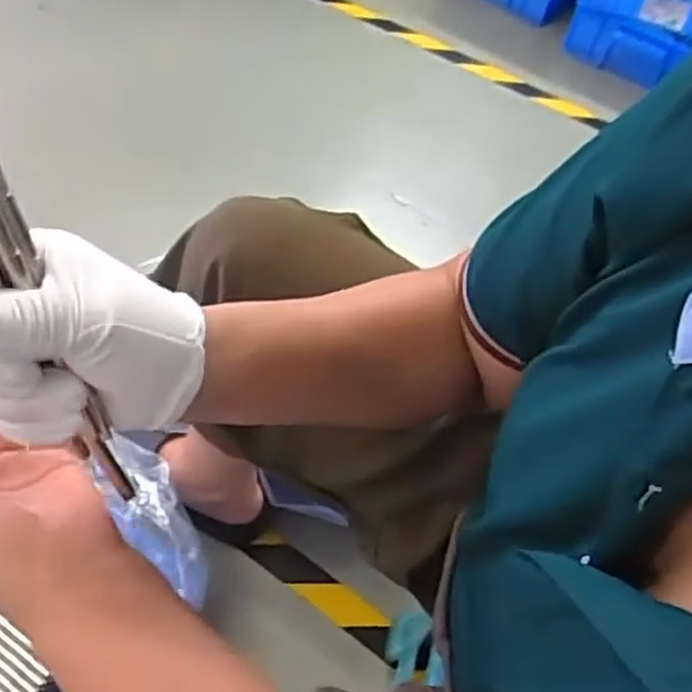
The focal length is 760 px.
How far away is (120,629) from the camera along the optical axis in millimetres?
322

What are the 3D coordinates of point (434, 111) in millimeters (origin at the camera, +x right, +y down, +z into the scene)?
(160, -434, 1462)

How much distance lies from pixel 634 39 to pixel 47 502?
4.918 feet

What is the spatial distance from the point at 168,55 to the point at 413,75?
47.0cm

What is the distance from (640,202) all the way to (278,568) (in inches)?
28.49

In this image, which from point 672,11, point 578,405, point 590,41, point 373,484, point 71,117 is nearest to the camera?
point 578,405

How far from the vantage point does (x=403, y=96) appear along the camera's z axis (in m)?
1.48

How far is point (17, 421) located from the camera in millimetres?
304

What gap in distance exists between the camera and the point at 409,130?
56.20 inches

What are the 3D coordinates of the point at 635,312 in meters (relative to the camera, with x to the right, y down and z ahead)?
(0.102, -0.012, 0.284)

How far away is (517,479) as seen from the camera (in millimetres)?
314

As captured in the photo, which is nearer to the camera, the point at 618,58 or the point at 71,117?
the point at 71,117

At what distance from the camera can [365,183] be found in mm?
1343

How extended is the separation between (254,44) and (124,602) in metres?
1.35

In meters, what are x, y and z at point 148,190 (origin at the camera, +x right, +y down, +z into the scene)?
(-0.331, -0.258, 1.255)

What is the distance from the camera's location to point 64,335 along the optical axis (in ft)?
0.91

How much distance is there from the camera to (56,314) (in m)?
0.28

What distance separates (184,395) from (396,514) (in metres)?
0.28

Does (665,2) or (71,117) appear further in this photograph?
(665,2)

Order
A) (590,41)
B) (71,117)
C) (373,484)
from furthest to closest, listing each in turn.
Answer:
(590,41), (71,117), (373,484)

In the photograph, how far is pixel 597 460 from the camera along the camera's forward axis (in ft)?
0.88

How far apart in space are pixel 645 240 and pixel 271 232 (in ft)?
1.02

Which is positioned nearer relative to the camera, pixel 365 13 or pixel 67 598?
pixel 67 598
